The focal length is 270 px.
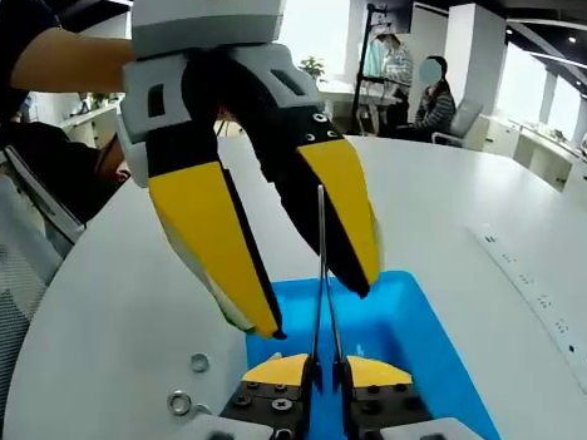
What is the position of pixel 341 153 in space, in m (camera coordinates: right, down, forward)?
(0.016, -0.023, 0.086)

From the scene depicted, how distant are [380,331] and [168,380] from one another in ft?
0.566

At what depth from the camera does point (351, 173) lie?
8.5cm

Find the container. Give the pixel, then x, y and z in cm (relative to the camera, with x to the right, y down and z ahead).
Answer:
(428, 359), at (8.8, 9.3, 14.3)

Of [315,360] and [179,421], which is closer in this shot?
[315,360]

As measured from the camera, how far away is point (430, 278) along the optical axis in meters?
0.245

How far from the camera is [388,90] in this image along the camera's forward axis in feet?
6.319

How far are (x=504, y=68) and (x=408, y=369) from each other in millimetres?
5188

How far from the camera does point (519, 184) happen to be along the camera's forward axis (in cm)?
51.4

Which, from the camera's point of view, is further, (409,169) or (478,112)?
(478,112)

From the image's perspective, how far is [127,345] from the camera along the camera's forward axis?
0.577ft

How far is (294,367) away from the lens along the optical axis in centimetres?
9.0

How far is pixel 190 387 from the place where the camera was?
153mm

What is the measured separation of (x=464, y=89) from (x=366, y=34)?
2593 mm

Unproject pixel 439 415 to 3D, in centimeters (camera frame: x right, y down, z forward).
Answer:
(9.1, 12.7, 11.7)

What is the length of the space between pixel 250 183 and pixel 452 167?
468 millimetres

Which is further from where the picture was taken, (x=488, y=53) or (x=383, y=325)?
(x=488, y=53)

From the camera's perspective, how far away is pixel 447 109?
5.061ft
